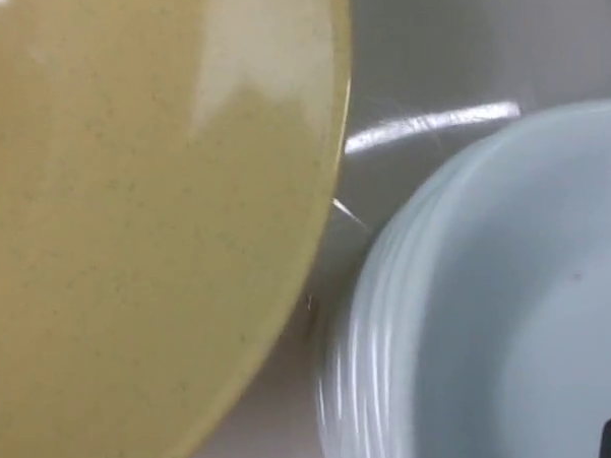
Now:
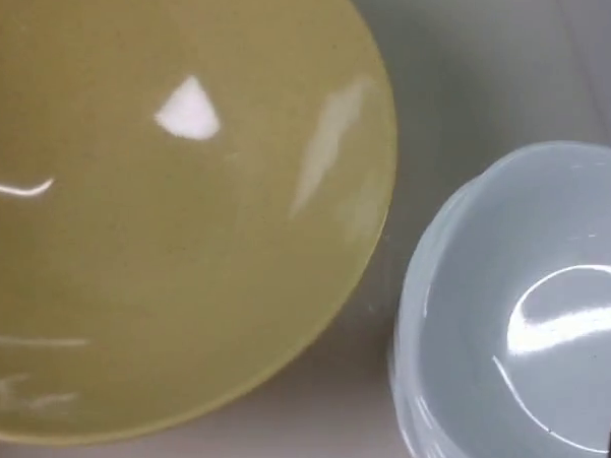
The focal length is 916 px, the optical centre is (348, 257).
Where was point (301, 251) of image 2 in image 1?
[163, 216]
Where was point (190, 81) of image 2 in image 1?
out of view
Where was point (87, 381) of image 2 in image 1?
out of view
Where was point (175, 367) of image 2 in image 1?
out of view
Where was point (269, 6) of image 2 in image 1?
out of view
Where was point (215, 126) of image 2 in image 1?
out of view
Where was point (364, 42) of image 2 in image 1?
out of view
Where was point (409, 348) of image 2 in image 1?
[372, 444]
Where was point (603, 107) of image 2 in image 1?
out of view
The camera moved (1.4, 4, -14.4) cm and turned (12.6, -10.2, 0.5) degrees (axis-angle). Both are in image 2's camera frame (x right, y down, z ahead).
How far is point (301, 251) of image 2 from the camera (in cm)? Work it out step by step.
Same point in image 1: (163, 216)
Lens distortion: small
With the camera's turn undone = (163, 216) rotated by (-12.6, 10.2, -0.5) degrees = (328, 419)
Parallax in y = 419 − 251 = 168 px
Pixels from centre = 419 − 257 = 162 px
Depth = (focal length × move down − pixels from centre × move ahead) ÷ parallax = (916 × 4 − 162 × (-14.4)) ÷ 168 = (3664 − (-2332.8)) ÷ 168 = 5996.8 ÷ 168 = 35.7 cm
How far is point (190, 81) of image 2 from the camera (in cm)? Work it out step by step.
Same point in image 1: out of view, so can't triangulate
Estimated depth ≈ 40.7 cm
